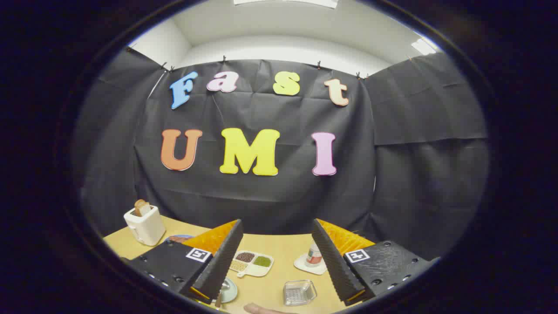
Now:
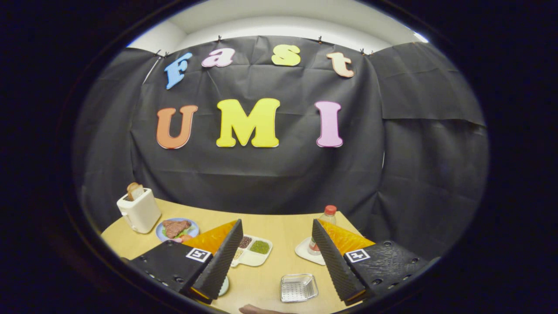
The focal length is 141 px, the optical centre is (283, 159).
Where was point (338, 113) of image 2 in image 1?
[332, 143]
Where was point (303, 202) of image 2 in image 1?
[300, 224]
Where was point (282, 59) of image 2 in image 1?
[283, 88]
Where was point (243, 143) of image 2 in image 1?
[245, 171]
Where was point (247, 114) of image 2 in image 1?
[249, 144]
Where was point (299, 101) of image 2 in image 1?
[297, 132]
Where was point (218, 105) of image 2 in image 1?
[222, 133]
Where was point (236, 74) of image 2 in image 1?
[240, 102]
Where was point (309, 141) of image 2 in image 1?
[305, 170]
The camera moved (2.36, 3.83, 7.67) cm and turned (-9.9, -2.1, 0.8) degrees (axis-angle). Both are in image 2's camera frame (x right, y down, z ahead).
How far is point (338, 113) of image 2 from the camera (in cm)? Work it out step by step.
In image 1: (332, 143)
Lens distortion: too large to triangulate
Estimated depth ≈ 76.6 cm
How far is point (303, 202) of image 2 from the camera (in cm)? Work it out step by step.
In image 1: (300, 224)
Lens distortion: too large to triangulate
Estimated depth ≈ 78.9 cm
